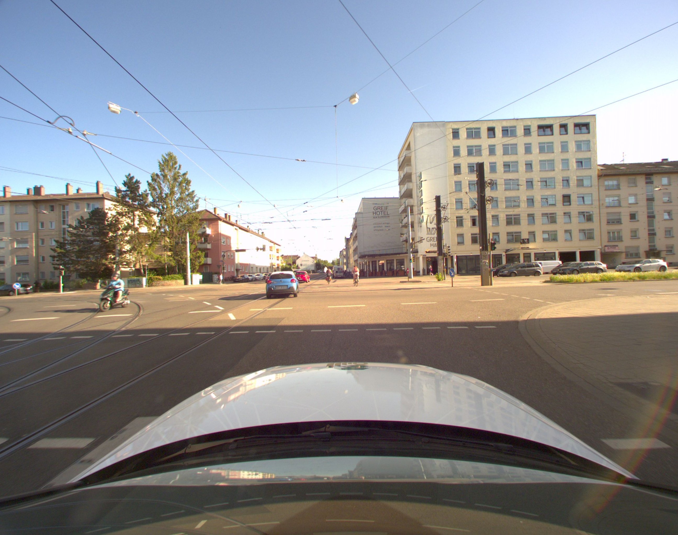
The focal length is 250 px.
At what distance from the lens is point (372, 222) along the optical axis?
2057 inches

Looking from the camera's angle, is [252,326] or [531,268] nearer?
[252,326]

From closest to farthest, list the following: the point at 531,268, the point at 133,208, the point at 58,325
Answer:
the point at 58,325 → the point at 531,268 → the point at 133,208

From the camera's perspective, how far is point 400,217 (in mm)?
52596

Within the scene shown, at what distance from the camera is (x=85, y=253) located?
3846 cm

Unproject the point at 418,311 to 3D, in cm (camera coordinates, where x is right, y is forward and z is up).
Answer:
(245, 832, -149)

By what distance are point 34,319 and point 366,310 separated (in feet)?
38.7

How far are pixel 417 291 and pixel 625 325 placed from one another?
29.9ft

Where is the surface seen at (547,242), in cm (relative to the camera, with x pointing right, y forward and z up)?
(3221, 4005, 373)

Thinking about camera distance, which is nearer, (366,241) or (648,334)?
(648,334)

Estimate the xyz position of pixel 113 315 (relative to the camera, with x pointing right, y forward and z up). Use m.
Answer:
(-8.68, 9.57, -1.83)

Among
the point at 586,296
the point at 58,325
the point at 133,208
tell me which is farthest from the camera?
the point at 133,208

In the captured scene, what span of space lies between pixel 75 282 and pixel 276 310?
166 ft

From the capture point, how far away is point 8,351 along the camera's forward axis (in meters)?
5.14

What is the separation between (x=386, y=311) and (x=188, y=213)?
3924 centimetres

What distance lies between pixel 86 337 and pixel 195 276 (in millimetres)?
37370

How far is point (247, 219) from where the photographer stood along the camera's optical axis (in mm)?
19604

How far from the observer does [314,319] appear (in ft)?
24.5

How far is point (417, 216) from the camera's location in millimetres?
40874

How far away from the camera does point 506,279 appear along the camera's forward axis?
23.1m

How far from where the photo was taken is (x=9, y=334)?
6.75 metres

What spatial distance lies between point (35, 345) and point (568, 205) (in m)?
55.7

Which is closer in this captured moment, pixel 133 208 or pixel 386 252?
pixel 133 208
